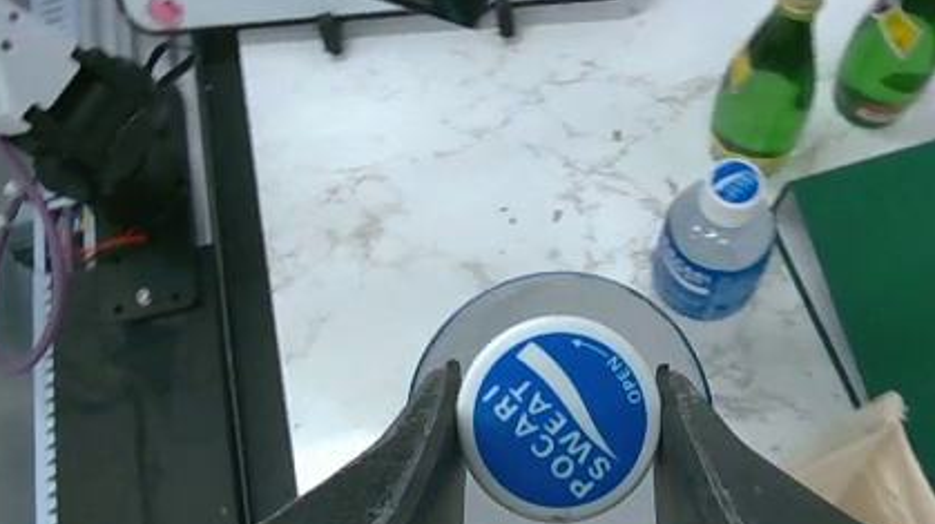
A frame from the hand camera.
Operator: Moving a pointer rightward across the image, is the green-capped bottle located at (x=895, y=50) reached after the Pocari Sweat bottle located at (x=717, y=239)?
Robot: yes
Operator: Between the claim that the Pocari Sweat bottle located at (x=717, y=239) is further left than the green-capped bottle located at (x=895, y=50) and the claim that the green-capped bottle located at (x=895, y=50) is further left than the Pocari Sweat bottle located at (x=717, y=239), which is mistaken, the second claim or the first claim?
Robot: the second claim
